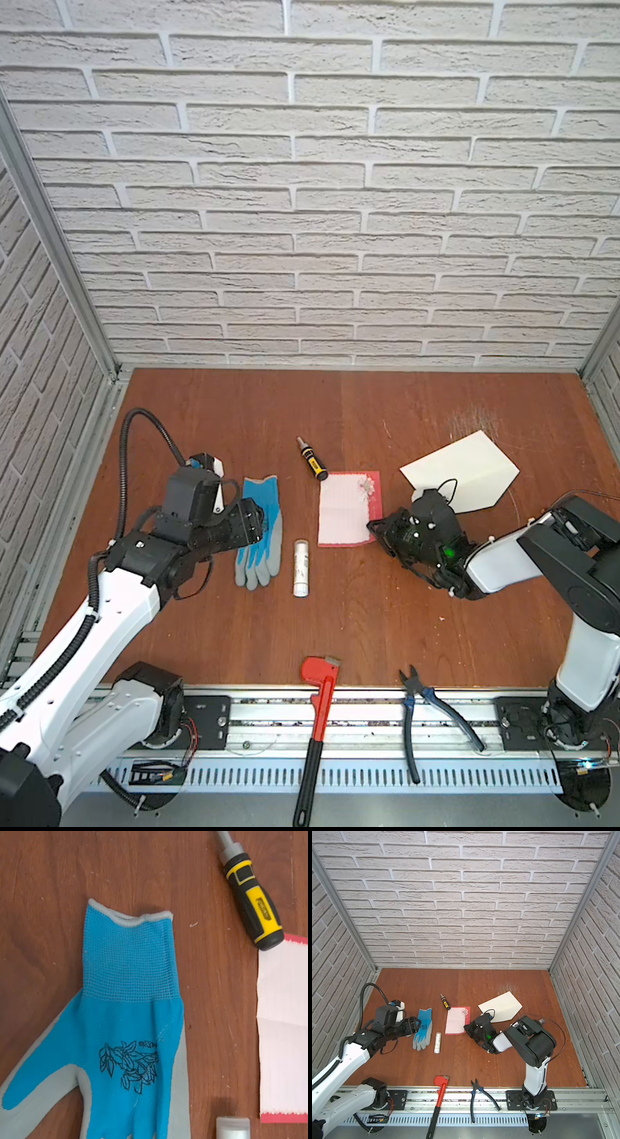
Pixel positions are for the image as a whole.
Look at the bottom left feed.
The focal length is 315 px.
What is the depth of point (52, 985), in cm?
22.0
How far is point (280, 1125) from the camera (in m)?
0.27
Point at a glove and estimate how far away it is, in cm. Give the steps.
Pixel: (130, 1063)
Edges: (11, 1073), (188, 1101)
Apparent span = √((188 − 11)² + (1101 − 1073)²) = 179 px
Real span ≈ 11.4 cm
Depth = focal length × real span / apparent span = 315 × 11.4 / 179 = 20.1 cm
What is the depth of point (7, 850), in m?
0.23
